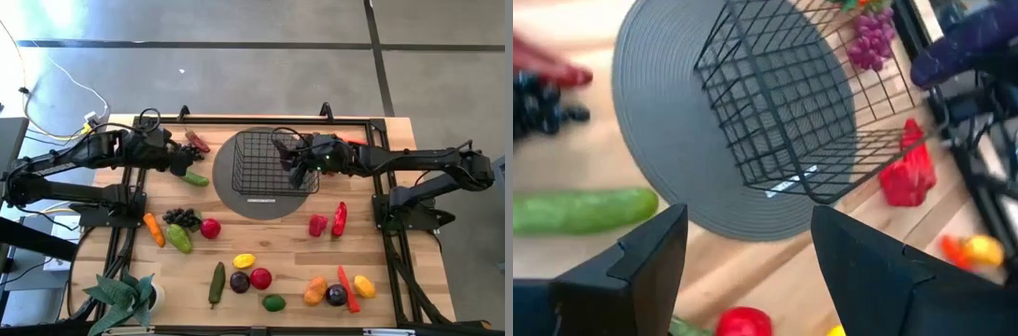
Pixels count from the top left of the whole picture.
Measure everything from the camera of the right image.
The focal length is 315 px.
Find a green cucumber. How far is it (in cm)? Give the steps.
Pixel: (542, 209)
Edges: (544, 191), (545, 234)
Size in the image = sqrt((545 - 544)^2 + (234 - 191)^2) = 43 px
Actual size: about 3.4 cm
Distance from the camera = focal length * actual size / size in the image = 315 * 3.4 / 43 = 24.9 cm
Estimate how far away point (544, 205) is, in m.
0.245
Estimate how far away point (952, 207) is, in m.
0.589
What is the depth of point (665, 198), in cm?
32.7
